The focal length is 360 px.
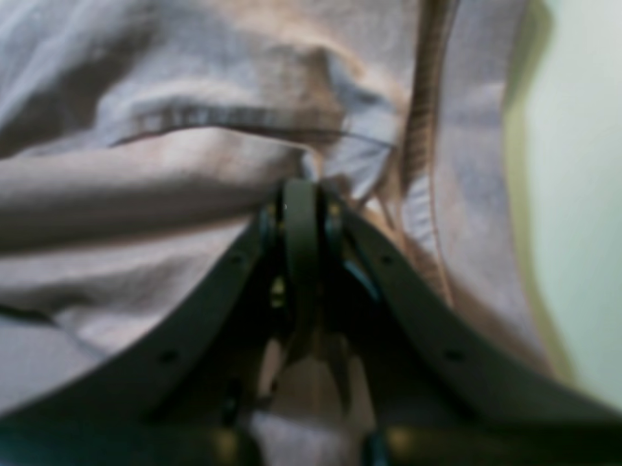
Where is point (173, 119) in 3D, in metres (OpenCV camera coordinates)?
(-0.047, -0.039, 0.123)

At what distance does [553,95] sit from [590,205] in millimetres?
38

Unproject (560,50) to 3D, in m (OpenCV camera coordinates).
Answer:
(0.084, -0.061, 0.118)

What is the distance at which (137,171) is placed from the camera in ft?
0.379

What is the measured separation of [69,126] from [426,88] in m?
0.129

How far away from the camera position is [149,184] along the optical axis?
4.56 inches

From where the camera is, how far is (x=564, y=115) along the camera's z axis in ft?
0.378

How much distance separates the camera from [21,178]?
0.116m

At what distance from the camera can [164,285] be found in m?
0.118

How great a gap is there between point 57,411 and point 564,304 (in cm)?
12.9

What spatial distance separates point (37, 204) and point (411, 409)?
0.127m

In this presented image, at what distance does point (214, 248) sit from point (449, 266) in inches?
2.97

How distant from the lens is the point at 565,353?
10.9cm

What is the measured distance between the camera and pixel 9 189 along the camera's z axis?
4.53 inches

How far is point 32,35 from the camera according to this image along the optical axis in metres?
0.131

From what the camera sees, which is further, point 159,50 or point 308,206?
point 159,50

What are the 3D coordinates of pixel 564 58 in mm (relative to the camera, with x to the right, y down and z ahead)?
(85, -59, 117)

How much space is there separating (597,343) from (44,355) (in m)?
0.182

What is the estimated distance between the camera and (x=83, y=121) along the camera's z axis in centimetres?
13.1
